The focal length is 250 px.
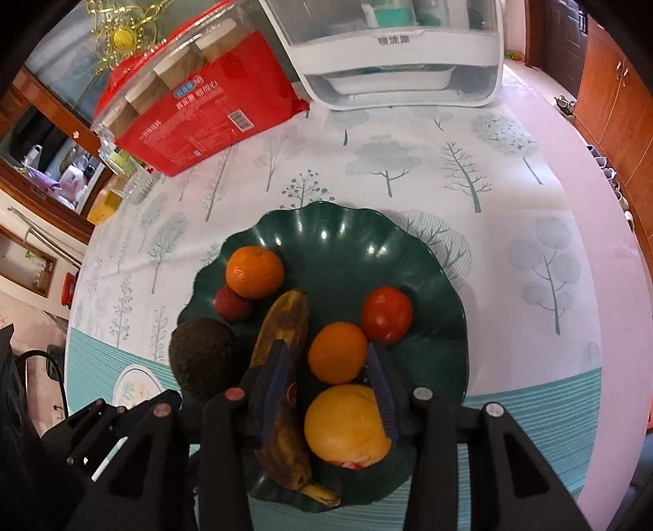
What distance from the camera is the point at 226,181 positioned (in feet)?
0.991

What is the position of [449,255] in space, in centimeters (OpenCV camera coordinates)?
(9.5, -2.0, 17.7)

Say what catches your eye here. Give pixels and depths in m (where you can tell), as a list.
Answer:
- red tomato [386, 315]: 0.149 m
- orange mandarin [338, 358]: 0.139 m
- red lychee [233, 304]: 0.189 m
- dark green scalloped plate [339, 233]: 0.191 m
- white appliance [400, 53]
- brown coconut [200, 355]: 0.155 m

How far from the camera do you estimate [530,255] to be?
0.501 feet

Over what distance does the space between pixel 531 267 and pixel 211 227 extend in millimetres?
336

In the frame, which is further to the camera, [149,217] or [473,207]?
[149,217]

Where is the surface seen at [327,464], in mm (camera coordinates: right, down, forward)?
(0, 124, 136)

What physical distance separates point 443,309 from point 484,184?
13.6 cm

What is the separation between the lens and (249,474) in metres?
0.144

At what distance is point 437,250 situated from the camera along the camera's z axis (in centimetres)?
18.1

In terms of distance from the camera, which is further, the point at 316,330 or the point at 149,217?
the point at 149,217

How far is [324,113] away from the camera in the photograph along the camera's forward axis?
0.954 feet

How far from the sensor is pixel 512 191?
173 millimetres

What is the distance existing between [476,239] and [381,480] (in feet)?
0.623

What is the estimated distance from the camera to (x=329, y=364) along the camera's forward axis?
14.1cm

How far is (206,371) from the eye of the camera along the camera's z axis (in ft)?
0.504

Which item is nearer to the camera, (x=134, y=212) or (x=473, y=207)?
(x=473, y=207)
